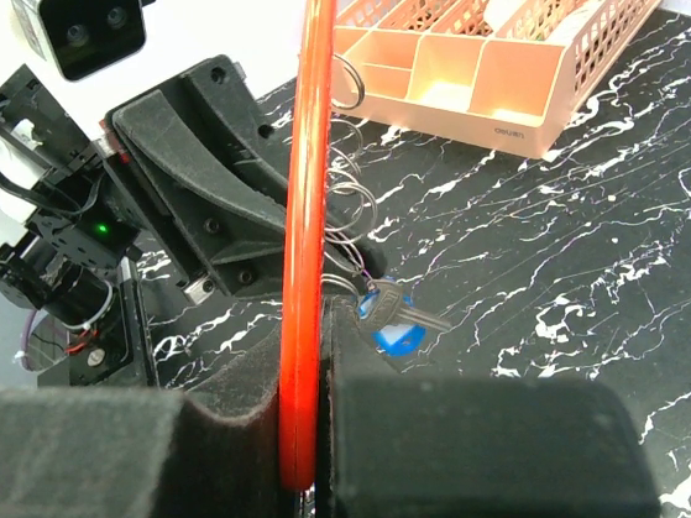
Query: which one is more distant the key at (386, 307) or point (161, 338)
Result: Point (161, 338)
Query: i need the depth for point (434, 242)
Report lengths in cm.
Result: Approx. 46.5 cm
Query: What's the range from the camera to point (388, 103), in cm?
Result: Approx. 57.7 cm
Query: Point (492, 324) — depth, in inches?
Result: Approx. 15.5 in
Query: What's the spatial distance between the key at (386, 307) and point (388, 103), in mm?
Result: Approx. 439 mm
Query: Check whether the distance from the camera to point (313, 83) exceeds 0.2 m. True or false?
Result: False
